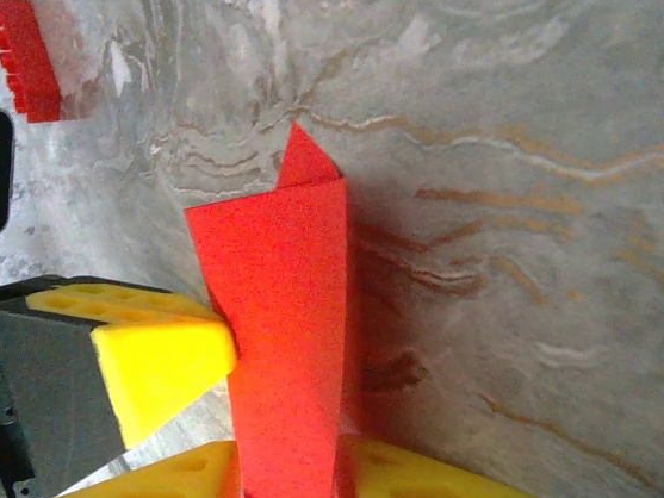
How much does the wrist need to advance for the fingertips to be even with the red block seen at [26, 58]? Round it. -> Estimated 23 centimeters.
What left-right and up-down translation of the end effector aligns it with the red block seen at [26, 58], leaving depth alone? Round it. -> That's 15 centimeters to the left and 8 centimeters up.
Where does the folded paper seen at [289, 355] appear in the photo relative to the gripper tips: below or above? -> The folded paper seen at [289, 355] appears above the gripper tips in the photo.
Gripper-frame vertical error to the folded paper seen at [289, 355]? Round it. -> Nudge it 1 centimeter up.
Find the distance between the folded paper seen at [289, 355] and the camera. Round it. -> The camera is 11 centimeters from the folded paper seen at [289, 355].
